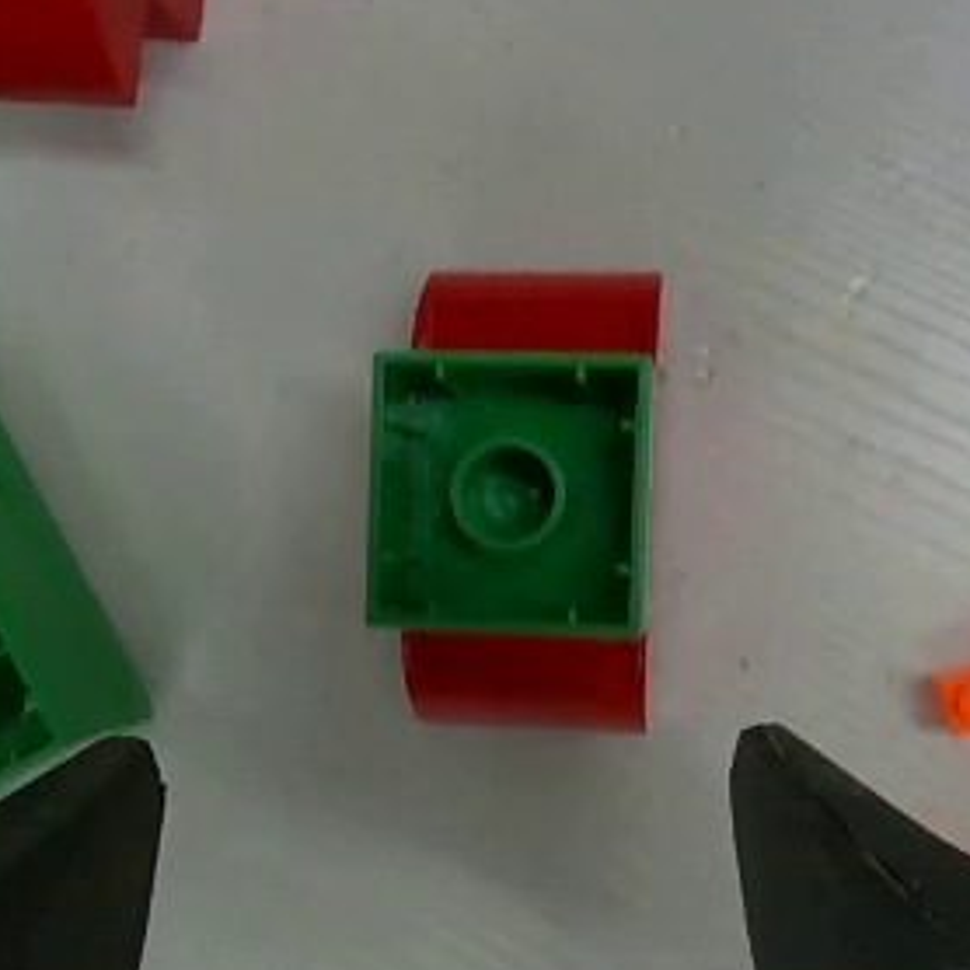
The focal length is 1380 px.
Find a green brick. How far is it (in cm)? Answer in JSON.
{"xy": [511, 458], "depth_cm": 15.8}
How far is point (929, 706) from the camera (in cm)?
19.0
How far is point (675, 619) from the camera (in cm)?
19.4
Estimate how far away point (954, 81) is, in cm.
18.6
